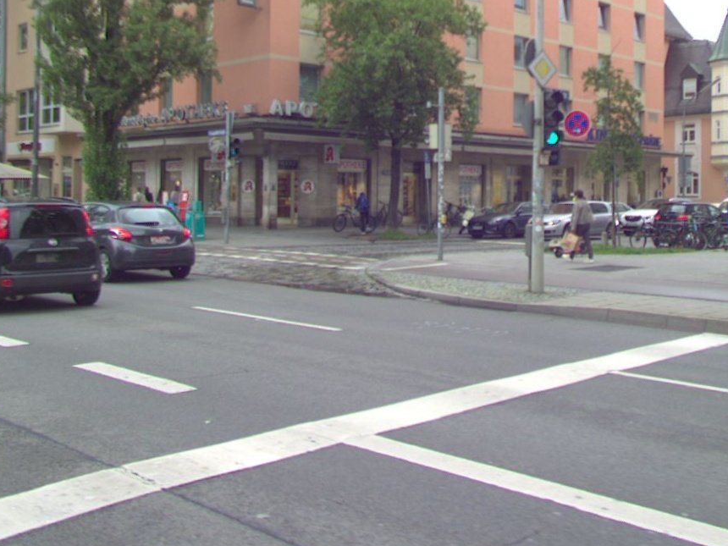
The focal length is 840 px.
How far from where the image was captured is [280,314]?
11652 millimetres

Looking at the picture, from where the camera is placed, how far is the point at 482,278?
51.8 ft

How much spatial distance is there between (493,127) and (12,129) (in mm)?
29585

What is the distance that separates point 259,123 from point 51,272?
20640 mm

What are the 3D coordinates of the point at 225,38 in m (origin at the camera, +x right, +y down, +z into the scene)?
(-5.71, -9.45, 34.98)

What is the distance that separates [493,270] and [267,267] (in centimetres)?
514

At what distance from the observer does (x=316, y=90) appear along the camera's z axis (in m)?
34.9

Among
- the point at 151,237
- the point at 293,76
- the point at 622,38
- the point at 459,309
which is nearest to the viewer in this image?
the point at 459,309

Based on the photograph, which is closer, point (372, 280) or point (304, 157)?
point (372, 280)

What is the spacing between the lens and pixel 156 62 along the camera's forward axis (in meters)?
29.6

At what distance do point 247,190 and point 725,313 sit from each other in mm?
26659

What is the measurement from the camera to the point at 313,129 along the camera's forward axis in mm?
32289

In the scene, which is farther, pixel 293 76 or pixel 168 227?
pixel 293 76

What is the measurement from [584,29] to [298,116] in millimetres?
20241

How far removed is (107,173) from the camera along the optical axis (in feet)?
104

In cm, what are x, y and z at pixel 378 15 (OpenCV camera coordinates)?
(49, -816, 2699)

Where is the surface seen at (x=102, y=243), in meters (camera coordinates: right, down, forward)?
(-3.30, -0.39, 11.21)

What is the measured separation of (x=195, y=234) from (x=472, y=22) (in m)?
16.8

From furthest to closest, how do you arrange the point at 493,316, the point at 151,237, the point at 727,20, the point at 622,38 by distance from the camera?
the point at 727,20
the point at 622,38
the point at 151,237
the point at 493,316

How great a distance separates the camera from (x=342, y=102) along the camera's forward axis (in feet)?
87.2

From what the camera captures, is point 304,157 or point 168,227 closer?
point 168,227

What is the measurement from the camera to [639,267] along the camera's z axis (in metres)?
18.2

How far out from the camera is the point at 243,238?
30681 mm
